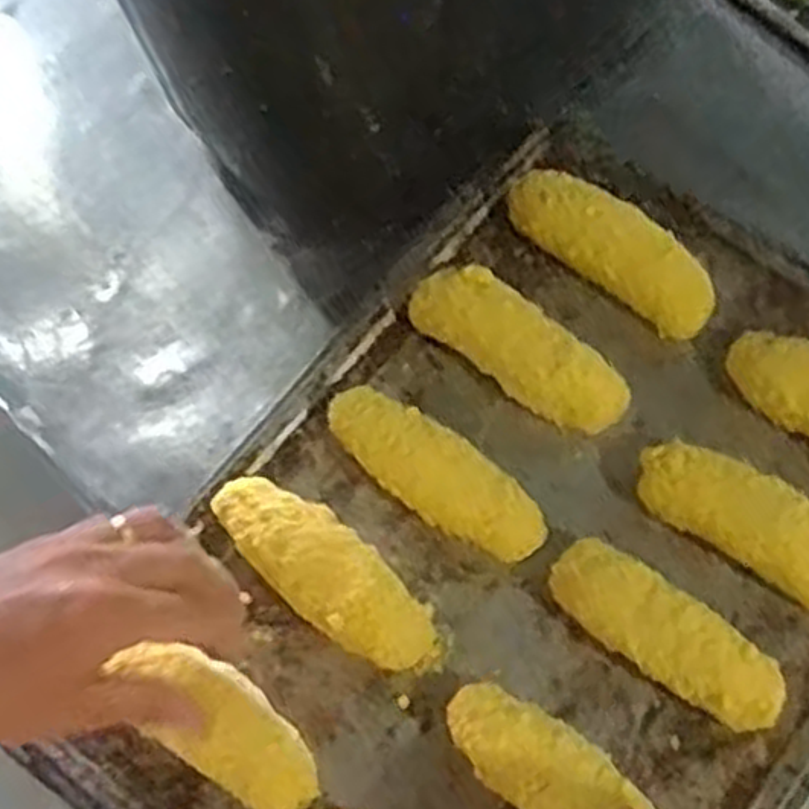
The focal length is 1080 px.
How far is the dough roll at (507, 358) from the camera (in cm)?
59.5
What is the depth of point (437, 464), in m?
0.550
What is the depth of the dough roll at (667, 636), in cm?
53.0
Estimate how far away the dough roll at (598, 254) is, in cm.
60.8
